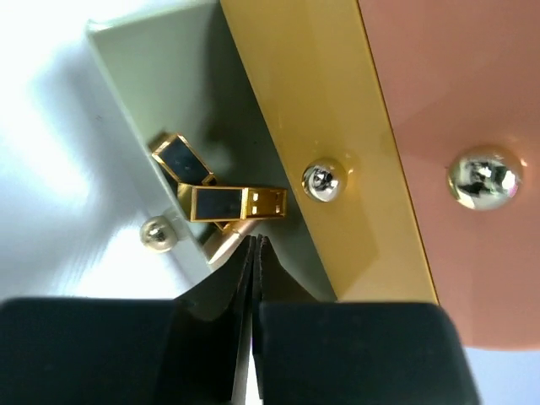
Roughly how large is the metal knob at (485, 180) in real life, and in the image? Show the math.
True size ≈ 2.1 cm
Endpoints: (485, 147), (485, 209)
Apparent size = 209 - 147 = 62 px
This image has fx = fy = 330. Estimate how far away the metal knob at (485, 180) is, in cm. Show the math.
Depth = focal length * true size / apparent size = 330 * 2.1 / 62 = 11.2 cm
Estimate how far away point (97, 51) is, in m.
0.144
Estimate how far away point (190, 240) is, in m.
0.179
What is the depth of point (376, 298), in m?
0.205
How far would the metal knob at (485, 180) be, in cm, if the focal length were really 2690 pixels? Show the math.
Depth = focal length * true size / apparent size = 2690 * 2.1 / 62 = 91.1 cm
